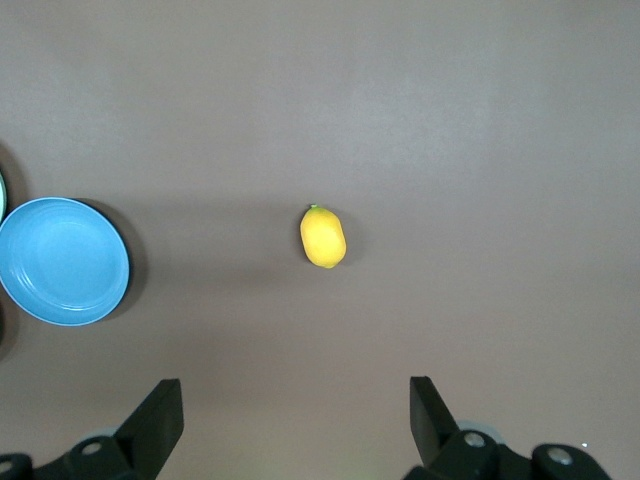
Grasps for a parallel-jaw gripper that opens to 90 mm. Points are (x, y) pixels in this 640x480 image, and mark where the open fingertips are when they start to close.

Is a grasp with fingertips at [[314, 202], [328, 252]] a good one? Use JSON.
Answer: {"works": false, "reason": "finger_hits_object"}

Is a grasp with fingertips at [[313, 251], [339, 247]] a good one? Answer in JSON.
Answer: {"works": false, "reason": "too_narrow"}

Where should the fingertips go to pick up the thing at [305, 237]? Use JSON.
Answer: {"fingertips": [[296, 243], [349, 228]]}

